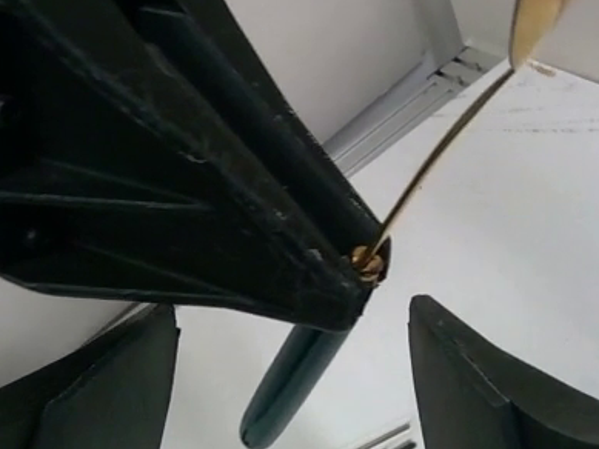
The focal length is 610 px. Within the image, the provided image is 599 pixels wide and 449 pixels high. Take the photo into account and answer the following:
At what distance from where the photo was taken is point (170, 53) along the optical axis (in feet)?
0.421

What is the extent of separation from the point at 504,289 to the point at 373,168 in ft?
0.743

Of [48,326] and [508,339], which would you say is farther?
[48,326]

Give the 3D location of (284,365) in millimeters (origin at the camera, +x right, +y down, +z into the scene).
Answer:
(-4, 37, 160)

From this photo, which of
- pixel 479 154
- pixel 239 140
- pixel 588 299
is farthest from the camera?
pixel 479 154

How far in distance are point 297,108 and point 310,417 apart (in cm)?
41.4

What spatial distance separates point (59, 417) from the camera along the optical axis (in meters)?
0.081

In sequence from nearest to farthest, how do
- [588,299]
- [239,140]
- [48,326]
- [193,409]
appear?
[239,140]
[588,299]
[193,409]
[48,326]

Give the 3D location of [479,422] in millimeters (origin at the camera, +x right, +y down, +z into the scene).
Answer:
(25, 28, 84)

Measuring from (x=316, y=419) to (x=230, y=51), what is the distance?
1.381 feet

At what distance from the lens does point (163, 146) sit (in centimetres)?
11.8

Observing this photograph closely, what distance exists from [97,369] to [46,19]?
0.191 ft

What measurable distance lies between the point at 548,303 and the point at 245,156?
0.424 m

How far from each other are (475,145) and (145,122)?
56.5 centimetres

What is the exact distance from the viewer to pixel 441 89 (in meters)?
0.741

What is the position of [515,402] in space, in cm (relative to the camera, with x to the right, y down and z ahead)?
(2.9, 2.4, 8.1)

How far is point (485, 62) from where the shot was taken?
735 mm

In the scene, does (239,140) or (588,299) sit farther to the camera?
(588,299)

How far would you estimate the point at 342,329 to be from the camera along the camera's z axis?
5.11 inches

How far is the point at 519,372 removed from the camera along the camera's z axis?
93mm

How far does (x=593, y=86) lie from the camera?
61.3 centimetres

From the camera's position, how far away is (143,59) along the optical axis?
0.369ft

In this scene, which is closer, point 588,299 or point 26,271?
point 26,271
